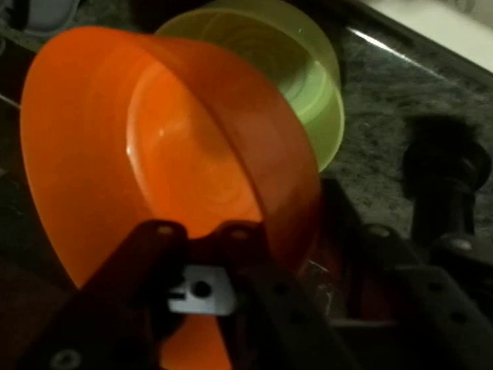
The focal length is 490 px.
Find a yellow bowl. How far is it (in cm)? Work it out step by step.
Location: (320, 84)
Endpoints: (208, 4), (344, 119)
Size in the image = √((344 - 208)² + (119 - 4)²) = 178 px
Actual size ≈ 8.9 cm
Depth = focal length × actual size / size in the image = 490 × 8.9 / 178 = 24.5 cm
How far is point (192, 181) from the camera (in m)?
0.221
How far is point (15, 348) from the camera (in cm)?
24.9
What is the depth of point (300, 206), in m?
0.137
